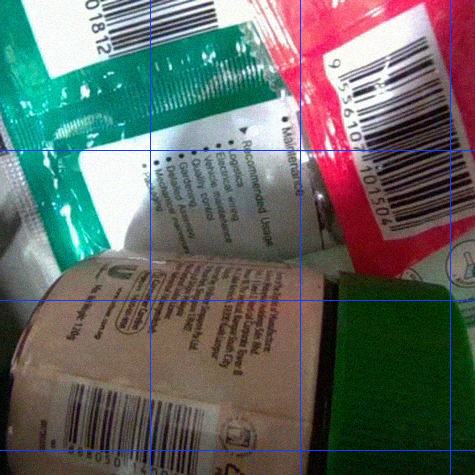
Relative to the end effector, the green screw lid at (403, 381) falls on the right.
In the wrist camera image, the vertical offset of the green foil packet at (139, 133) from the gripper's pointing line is 4.7 centimetres up.
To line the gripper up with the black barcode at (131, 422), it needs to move 1.2 centimetres to the left.
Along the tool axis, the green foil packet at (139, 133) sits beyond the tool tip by 4.3 centimetres.
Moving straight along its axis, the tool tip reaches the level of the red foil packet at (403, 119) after 2.4 centimetres.
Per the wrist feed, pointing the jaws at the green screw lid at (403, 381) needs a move up.
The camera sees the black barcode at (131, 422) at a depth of 6.8 centimetres.
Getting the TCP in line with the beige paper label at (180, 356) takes 0.4 centimetres to the left and 2.2 centimetres up.
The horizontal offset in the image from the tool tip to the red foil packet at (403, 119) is 4.3 centimetres to the right.
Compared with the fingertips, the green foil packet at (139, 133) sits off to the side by 1.8 centimetres to the left.
